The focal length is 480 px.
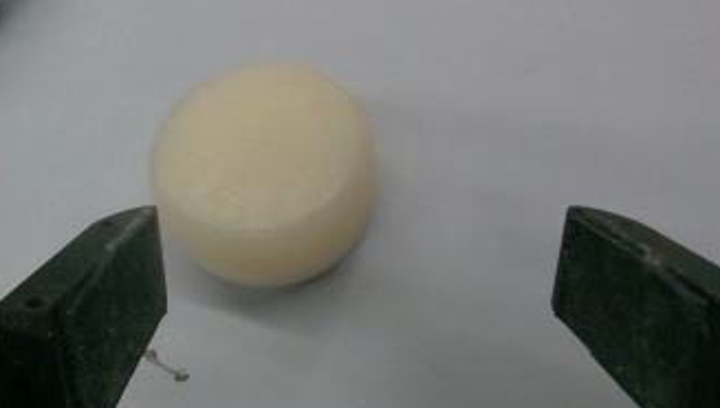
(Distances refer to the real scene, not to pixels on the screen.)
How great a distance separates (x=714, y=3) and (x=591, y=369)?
150mm

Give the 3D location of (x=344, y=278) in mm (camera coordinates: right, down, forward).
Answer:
(-5, 22, 144)

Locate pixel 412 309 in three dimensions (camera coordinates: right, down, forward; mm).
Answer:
(15, 30, 139)

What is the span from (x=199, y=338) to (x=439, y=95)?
0.115 m

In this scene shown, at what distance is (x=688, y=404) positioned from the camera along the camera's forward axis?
0.225 ft

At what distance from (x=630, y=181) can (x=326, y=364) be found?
108mm

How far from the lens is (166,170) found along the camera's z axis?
129 millimetres

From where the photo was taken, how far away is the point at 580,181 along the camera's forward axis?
15.6 centimetres

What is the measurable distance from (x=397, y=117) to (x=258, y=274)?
78 mm

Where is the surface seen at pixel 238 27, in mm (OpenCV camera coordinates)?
(-52, -75, 201)

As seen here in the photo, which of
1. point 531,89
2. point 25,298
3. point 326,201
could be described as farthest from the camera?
point 531,89

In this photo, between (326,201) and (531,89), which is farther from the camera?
(531,89)

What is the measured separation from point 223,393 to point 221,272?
0.034m

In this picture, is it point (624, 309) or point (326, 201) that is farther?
point (326, 201)

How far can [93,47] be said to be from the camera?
0.663 ft

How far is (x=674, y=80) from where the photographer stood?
17.2 centimetres

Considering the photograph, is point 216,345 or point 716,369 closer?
point 716,369

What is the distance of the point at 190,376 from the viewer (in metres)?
0.132

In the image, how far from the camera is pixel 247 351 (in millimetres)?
135

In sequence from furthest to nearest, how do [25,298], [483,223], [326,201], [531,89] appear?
[531,89], [483,223], [326,201], [25,298]

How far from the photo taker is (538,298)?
13.9 centimetres

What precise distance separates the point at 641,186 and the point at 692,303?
9.7 centimetres

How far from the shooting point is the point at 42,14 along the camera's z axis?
216 millimetres
